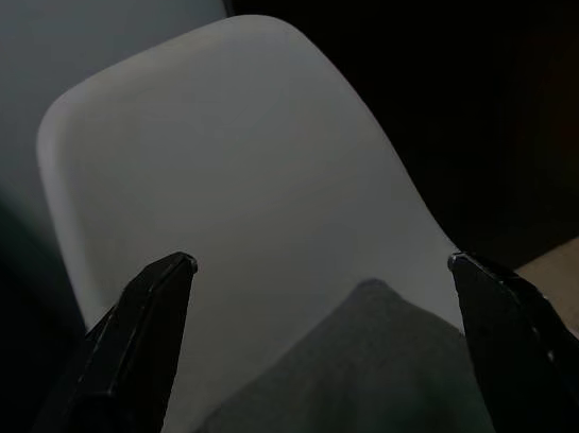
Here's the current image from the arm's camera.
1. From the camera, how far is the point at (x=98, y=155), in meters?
Roughly 0.327 meters
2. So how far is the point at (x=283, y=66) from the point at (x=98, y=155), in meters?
Roughly 0.185 meters
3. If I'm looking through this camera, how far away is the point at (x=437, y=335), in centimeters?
Roughly 44.0 centimeters
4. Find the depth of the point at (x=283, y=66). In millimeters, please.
Roughly 406 millimeters
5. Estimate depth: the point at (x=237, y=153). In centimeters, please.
Roughly 39.3 centimeters
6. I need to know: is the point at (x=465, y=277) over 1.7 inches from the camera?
Yes
